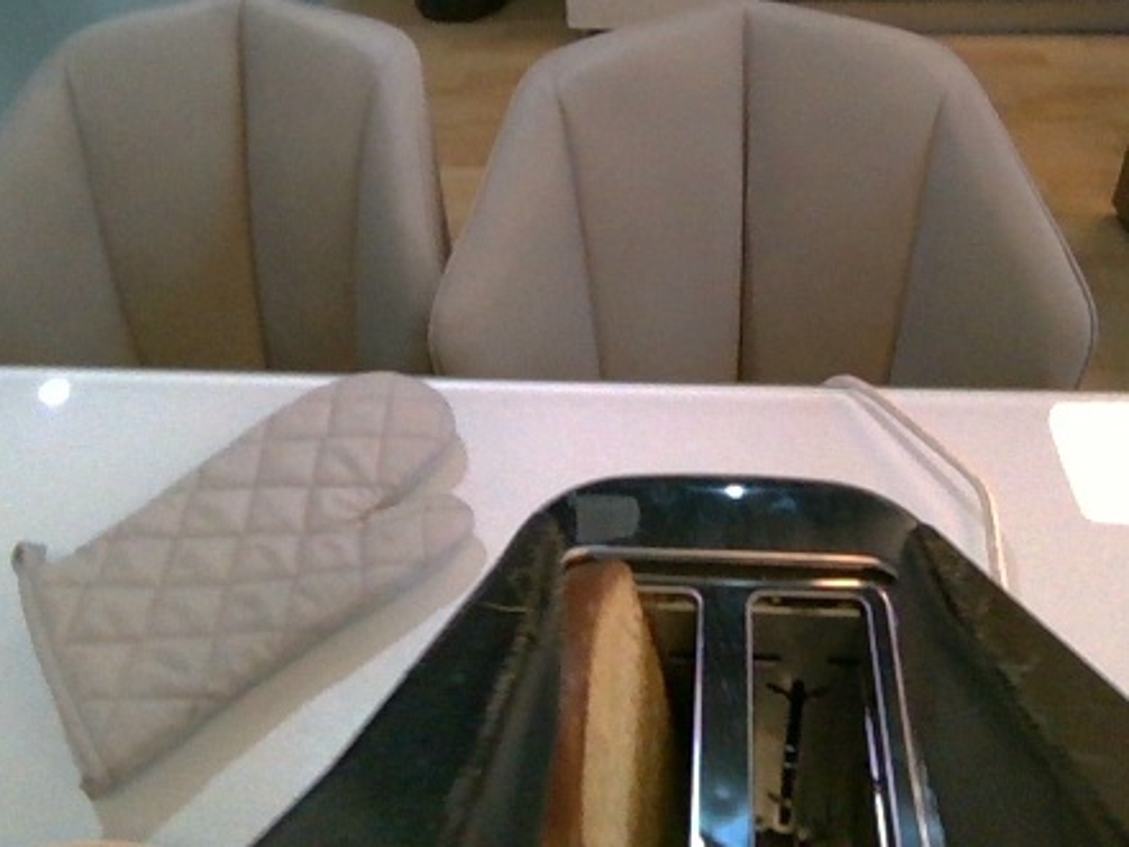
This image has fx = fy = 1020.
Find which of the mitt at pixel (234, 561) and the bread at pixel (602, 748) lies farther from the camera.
Comparing the bread at pixel (602, 748) and the mitt at pixel (234, 561), the more distant object is the mitt.
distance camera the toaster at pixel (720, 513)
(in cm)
The toaster at pixel (720, 513) appears at a camera distance of 35.2 centimeters.
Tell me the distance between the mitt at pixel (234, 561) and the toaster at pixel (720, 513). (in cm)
The distance of the mitt at pixel (234, 561) from the toaster at pixel (720, 513) is about 31.4 centimeters.
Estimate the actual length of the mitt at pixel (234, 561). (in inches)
Based on the photo, the length of the mitt at pixel (234, 561) is estimated at 9.7 inches.
